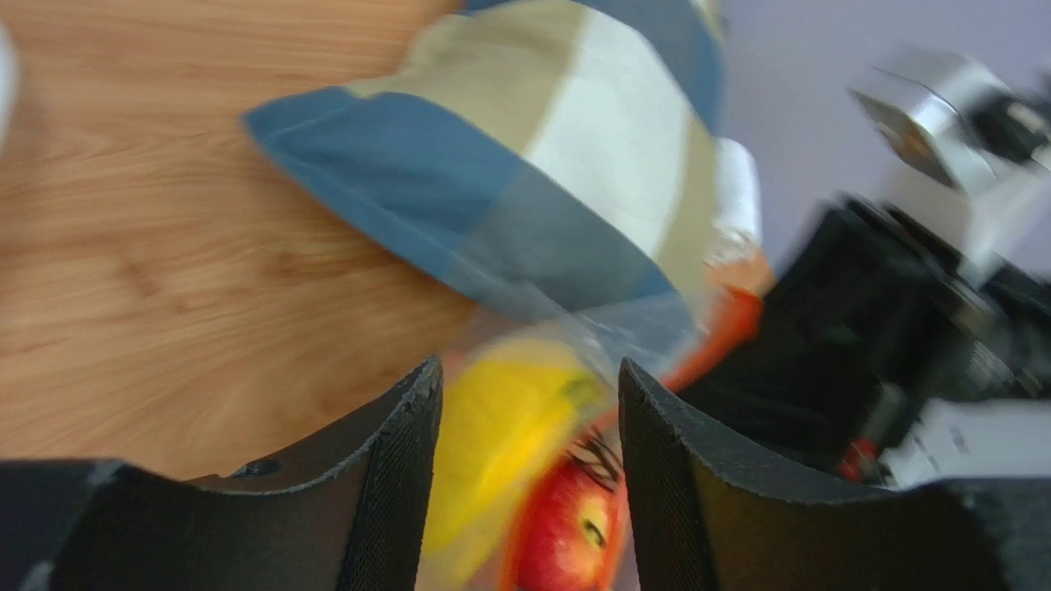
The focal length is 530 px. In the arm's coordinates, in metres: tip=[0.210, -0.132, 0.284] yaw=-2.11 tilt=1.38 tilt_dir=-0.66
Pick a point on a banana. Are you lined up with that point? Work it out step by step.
Banana: at (512, 431)
Spot straight below the gripper: (305, 480)
Error right in the picture ≈ 0.055 m
Error up in the picture ≈ 0.008 m
Picture right, in the arm's axes = (cos(yaw), sin(yaw)) = (cos(-2.11), sin(-2.11)) = (-0.513, -0.858)
Picture up, in the arm's axes = (-sin(yaw), cos(yaw)) = (0.858, -0.513)
Move = error right × picture right + error up × picture up = 0.055 × (-0.513, -0.858) + 0.008 × (0.858, -0.513) = (-0.021, -0.051) m
New position = tip + move = (0.210, -0.132) + (-0.021, -0.051) = (0.189, -0.183) m
Length of the move = √((-0.021)² + (-0.051)²) = 0.055 m
Lined up (within 0.02 m)? 0.055 ≥ 0.02, so no
